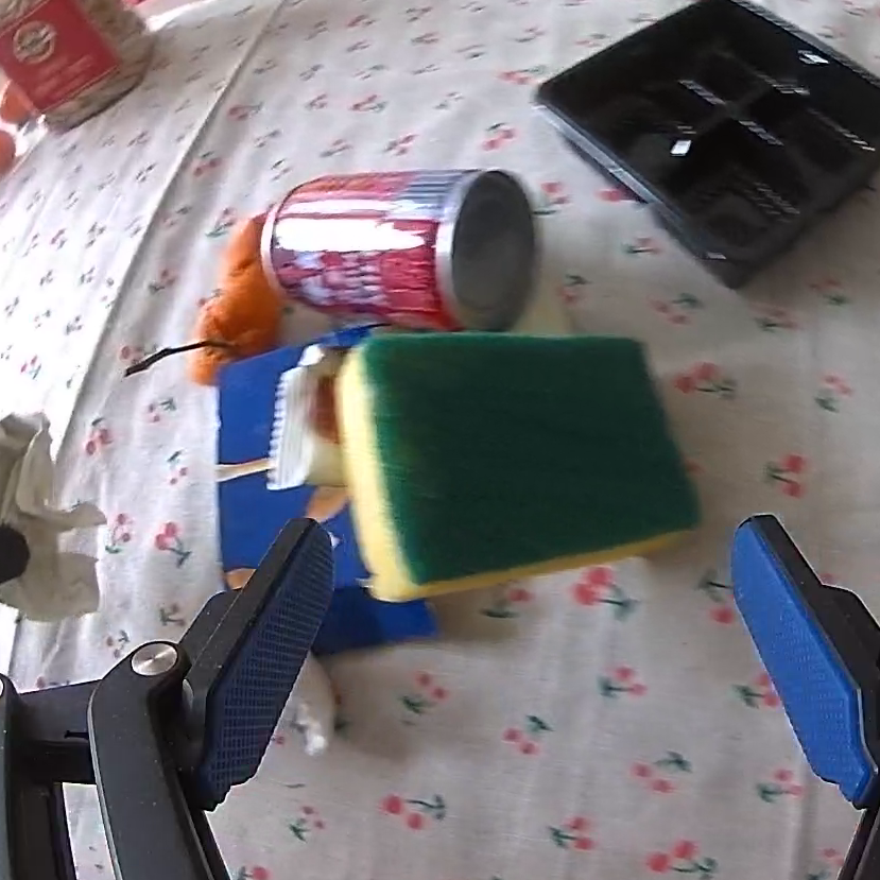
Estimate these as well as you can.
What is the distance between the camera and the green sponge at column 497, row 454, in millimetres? The depth is 149 millimetres.
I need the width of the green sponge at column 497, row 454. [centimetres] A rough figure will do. I'd estimate 6 centimetres.
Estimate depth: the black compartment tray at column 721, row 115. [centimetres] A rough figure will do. Around 23 centimetres.
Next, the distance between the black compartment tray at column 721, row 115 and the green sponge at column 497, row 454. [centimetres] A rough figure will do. About 16 centimetres, straight-line.
